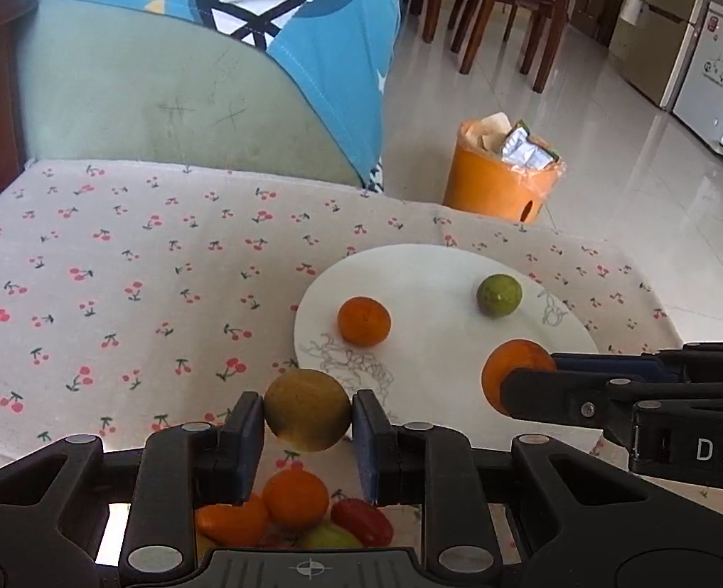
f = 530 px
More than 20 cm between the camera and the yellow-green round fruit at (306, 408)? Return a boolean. false
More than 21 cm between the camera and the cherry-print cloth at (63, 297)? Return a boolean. true
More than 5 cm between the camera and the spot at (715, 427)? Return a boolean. true
